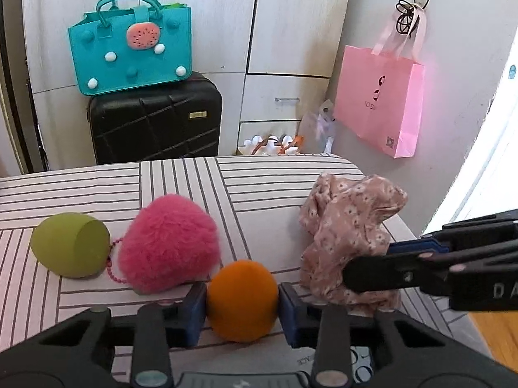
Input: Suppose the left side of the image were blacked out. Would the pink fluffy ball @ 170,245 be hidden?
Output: yes
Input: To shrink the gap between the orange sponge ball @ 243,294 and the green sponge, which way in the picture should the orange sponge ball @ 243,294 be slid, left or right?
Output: left
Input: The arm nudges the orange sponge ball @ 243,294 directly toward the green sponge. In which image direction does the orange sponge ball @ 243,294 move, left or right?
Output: left
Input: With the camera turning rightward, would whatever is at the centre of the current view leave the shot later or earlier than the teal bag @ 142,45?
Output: later
